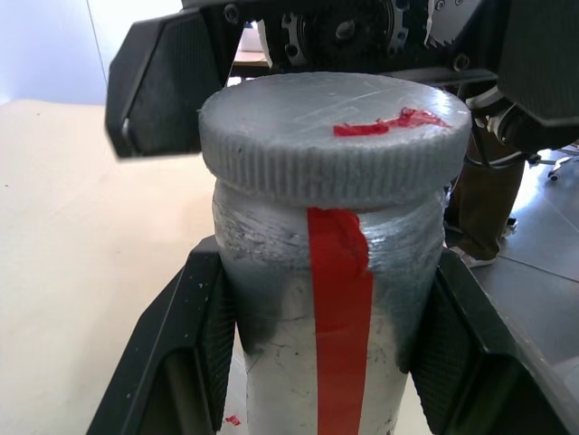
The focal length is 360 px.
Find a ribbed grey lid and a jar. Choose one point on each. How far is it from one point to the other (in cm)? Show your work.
Ribbed grey lid: pixel (334, 127), depth ≈ 5.7 cm
Jar: pixel (339, 300), depth ≈ 6.1 cm
Offset in the image plane ≈ 2.9 cm
Depth offset = 6.1 − 5.7 = 0.4 cm
Straight-line distance = √(offset in the image plane² + depth offset²) = √(2.9² + 0.4²) = 2.9 cm
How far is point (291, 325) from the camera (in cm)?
6.6
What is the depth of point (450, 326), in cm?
6.3
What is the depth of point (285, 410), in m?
0.08
